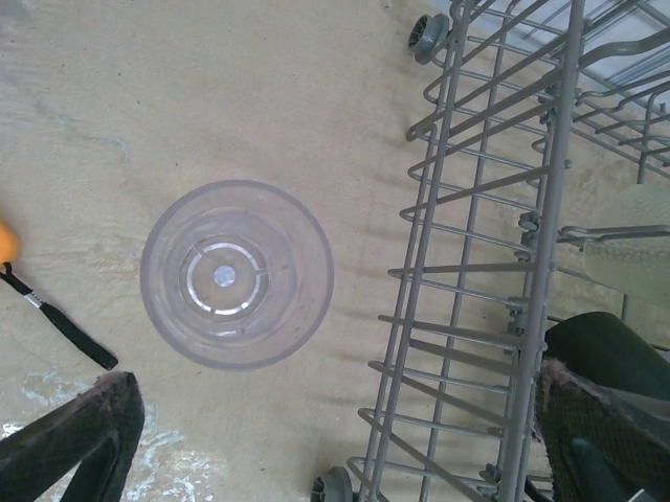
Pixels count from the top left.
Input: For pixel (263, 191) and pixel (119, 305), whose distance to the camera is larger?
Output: Pixel (263, 191).
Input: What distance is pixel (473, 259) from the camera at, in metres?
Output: About 0.329 m.
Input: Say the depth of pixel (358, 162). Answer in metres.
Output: About 0.303 m.
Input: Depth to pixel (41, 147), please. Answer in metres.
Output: About 0.233 m.
